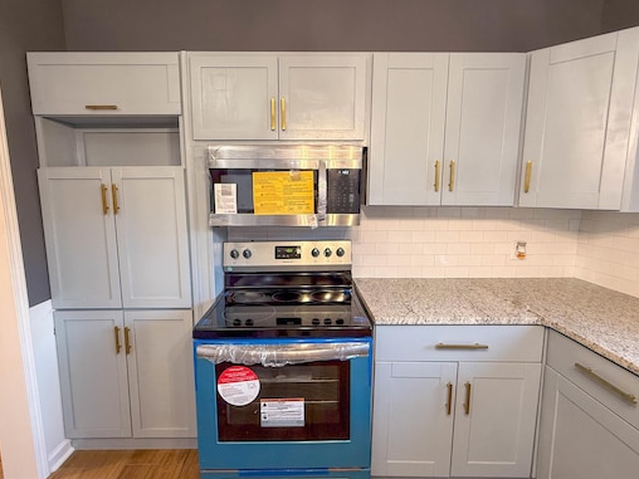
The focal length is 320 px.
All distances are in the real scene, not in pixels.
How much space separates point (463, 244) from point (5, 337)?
257 centimetres

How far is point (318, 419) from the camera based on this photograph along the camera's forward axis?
1.49m

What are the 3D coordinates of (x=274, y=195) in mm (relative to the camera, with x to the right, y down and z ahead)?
(-235, -230, 1646)

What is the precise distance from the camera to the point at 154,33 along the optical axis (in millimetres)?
1858

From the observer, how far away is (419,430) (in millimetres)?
1620

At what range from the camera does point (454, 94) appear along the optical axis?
1.70m

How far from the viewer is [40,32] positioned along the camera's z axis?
1.66 m

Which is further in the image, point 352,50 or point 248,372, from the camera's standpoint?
point 352,50

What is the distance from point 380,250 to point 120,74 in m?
1.76

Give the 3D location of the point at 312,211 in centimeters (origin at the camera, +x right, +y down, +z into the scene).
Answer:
(-4, -15, 167)

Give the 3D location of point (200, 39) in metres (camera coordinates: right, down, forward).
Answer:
(-0.72, -1.20, 1.87)

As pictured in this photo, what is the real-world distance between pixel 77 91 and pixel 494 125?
86.1 inches

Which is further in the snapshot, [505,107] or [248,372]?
[505,107]

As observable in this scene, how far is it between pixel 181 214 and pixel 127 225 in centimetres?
29

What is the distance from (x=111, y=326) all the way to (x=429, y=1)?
2.61 meters

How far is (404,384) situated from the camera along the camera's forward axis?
1.58 m

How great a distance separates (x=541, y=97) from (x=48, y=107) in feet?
8.26

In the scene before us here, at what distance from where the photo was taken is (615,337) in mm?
1321

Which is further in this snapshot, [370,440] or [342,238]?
[342,238]

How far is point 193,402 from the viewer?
1851mm

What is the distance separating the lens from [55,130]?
1.72m
